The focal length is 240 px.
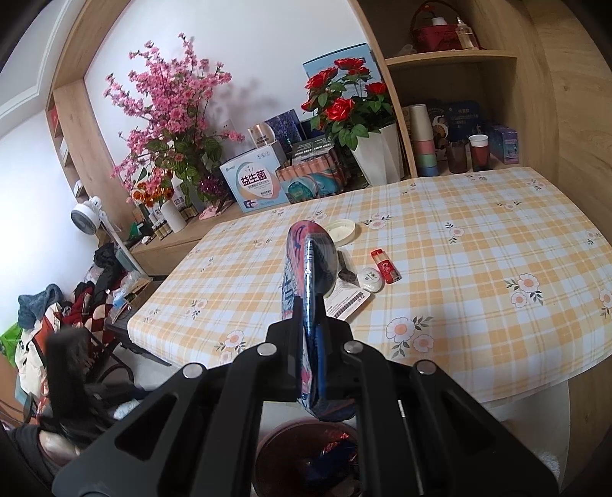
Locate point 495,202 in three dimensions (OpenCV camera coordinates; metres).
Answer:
(0.416, -0.094, 0.390)

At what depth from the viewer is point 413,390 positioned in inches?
2.39

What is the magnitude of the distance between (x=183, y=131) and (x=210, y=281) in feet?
2.668

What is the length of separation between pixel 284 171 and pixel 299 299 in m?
0.700

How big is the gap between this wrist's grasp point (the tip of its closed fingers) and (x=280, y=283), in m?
0.327

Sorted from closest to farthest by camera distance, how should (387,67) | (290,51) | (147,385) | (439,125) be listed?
(387,67) < (439,125) < (290,51) < (147,385)

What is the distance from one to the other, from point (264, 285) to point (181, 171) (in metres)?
1.010

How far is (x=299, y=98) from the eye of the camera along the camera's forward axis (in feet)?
2.928

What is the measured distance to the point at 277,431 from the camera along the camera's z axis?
0.390 m

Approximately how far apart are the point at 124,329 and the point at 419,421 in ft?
4.530

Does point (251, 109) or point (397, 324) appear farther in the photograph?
point (251, 109)

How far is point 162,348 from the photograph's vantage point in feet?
1.367

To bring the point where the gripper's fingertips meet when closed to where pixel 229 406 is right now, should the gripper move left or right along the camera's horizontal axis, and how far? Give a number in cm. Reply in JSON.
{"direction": "left", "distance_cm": 2.2}

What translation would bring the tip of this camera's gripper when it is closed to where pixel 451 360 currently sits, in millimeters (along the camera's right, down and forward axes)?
(164, 96, 80)

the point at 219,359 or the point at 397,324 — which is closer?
the point at 397,324

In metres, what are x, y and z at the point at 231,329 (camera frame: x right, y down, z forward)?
(-0.134, 0.152, 0.389)

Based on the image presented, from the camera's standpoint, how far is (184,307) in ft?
1.645

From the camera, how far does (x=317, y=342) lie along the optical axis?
84 mm

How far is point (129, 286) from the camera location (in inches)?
42.87

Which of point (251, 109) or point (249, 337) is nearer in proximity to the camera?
point (249, 337)

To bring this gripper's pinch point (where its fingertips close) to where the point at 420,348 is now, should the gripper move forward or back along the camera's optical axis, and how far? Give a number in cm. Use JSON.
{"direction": "forward", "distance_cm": 11.2}

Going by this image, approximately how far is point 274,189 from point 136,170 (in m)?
0.773

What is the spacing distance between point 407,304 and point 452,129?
750 millimetres

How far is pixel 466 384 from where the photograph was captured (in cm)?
17.7

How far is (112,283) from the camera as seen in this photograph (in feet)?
4.447

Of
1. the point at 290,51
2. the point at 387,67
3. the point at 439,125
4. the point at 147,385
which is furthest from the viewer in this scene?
the point at 147,385

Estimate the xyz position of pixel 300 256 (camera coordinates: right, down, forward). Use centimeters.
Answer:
(-0.3, 0.6, 12.2)
